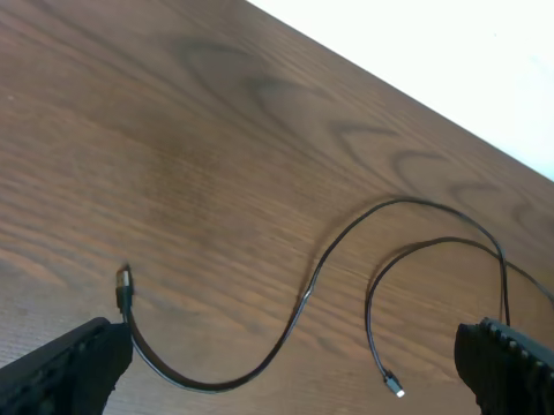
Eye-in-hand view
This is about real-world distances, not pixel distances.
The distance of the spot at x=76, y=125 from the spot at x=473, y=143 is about 51.8 cm.
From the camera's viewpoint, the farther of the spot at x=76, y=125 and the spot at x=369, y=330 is the spot at x=369, y=330.
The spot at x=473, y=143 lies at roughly 54.8 cm from the camera.
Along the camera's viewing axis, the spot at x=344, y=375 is 39.7 cm out.
